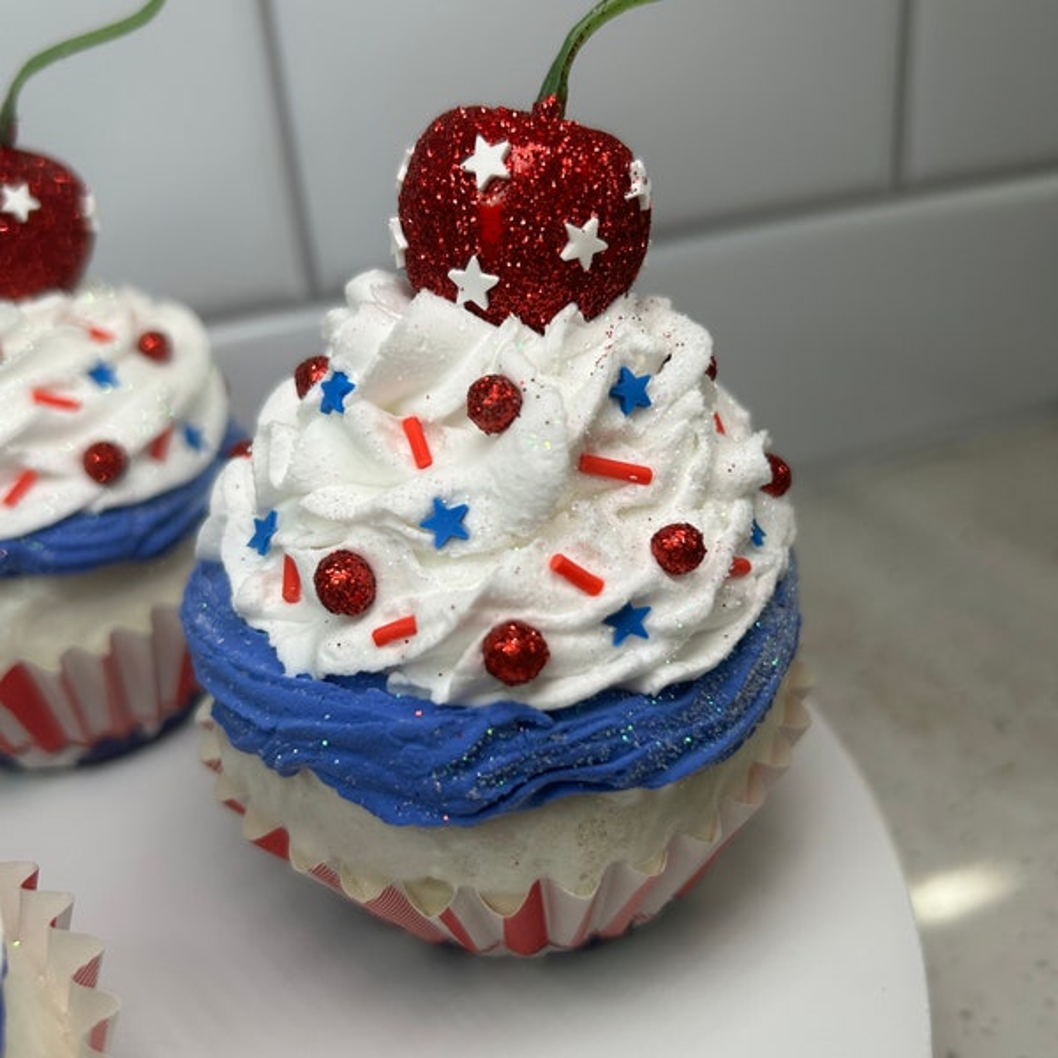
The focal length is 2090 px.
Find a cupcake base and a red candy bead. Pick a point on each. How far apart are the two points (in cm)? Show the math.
Cupcake base: pixel (506, 850), depth ≈ 25.5 cm
Red candy bead: pixel (515, 653), depth ≈ 24.2 cm
Difference in the image plane ≈ 2.5 cm
Depth difference = 25.5 − 24.2 = 1.3 cm
Straight-line distance = √(difference in the image plane² + depth difference²) = √(2.5² + 1.3²) = 2.8 cm
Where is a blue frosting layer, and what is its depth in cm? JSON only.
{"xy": [485, 737], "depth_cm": 24.6}
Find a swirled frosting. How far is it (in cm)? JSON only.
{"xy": [501, 499], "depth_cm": 25.0}
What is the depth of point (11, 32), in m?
0.330
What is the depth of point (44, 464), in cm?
29.1
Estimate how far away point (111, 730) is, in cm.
31.4
